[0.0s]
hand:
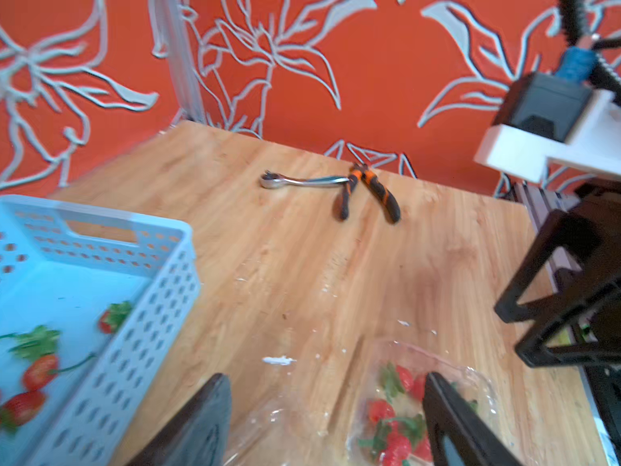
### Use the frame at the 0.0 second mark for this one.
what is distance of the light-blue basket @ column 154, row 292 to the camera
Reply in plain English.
21.1 centimetres, roughly.

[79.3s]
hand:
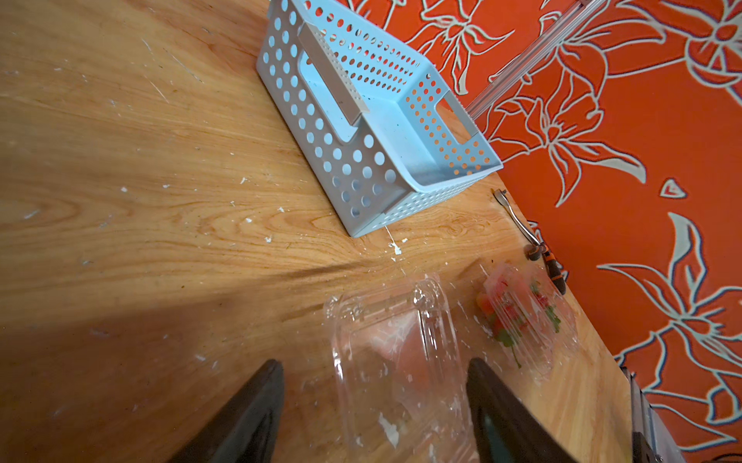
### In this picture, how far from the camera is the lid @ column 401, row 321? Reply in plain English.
The lid @ column 401, row 321 sits about 22.0 centimetres away.

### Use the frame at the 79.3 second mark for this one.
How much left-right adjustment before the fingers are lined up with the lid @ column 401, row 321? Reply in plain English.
For the lid @ column 401, row 321: 2.3 centimetres right.

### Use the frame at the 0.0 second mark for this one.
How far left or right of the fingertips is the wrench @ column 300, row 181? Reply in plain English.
Around 4.3 centimetres left.

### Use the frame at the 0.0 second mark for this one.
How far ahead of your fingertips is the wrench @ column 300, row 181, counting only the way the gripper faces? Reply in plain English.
Approximately 38.5 centimetres.

